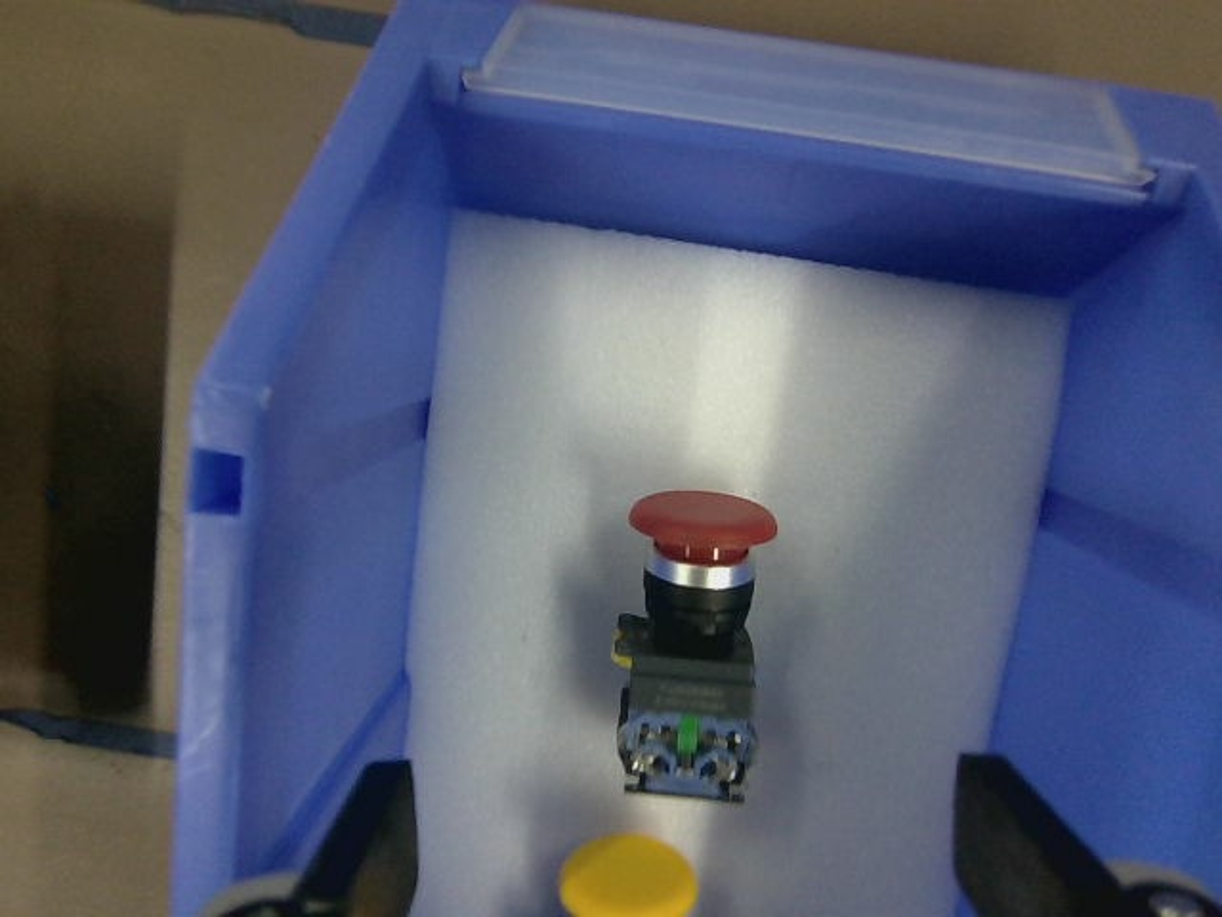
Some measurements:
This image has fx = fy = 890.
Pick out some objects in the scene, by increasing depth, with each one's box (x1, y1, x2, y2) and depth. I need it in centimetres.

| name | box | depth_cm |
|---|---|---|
| blue plastic bin | [174, 0, 1222, 917] | 16.5 |
| red emergency stop button | [628, 491, 777, 565] | 22.0 |
| white foam sheet | [409, 214, 1067, 917] | 24.9 |
| yellow round button | [559, 835, 699, 917] | 25.2 |

